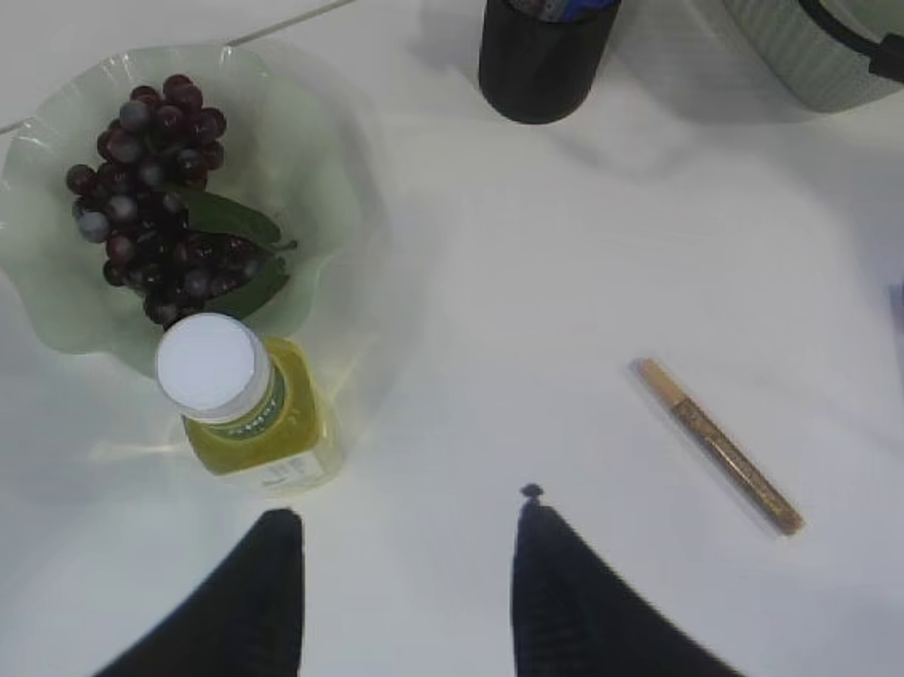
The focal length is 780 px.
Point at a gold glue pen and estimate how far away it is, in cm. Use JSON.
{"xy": [685, 411], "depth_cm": 48.0}
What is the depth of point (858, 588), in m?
0.459
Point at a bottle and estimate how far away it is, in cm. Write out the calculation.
Position in the image: (259, 423)
Opposite edges: (188, 433), (309, 373)
Apparent size = √((309 - 188)² + (433 - 373)²) = 135 px
True size ≈ 6.1 cm
Distance = focal length × true size / apparent size = 780 × 6.1 / 135 = 35.2 cm
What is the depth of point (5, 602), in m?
0.470
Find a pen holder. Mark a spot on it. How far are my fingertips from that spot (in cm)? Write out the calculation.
Where the fingertips would meet: at (408, 563), depth ≈ 12.0 cm
Pen holder: at (537, 64), depth ≈ 48.7 cm
Ahead = object depth - fingertip depth = 48.7 - 12.0 = 36.7 cm
Right of the fingertips ≈ 8.7 cm
Down from the fingertips ≈ -21.2 cm
Straight-line distance = √(ahead² + right² + down²) = √(36.7² + 8.7² + (-21.2)²) = 43.3 cm
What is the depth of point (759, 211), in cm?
52.5
